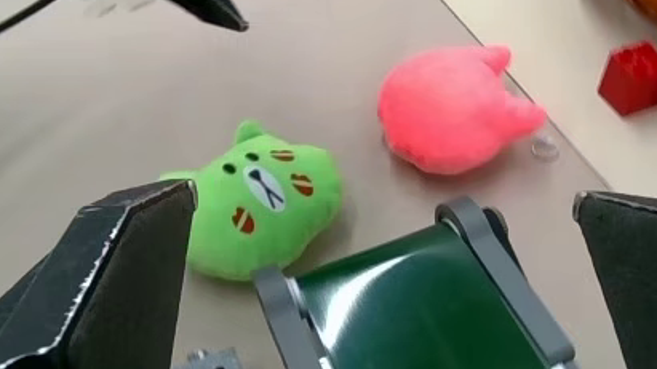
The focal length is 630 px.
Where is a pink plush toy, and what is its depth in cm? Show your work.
Location: (449, 115)
Opposite edges: (387, 145), (499, 80)
Size in the image = √((499 − 387)² + (145 − 80)²) = 129 px
Actual size ≈ 8.0 cm
Distance = focal length × actual size ÷ size in the image = 630 × 8.0 ÷ 129 = 39.1 cm
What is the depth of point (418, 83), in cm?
39.3
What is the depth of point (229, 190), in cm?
33.4
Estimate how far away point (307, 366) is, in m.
0.25
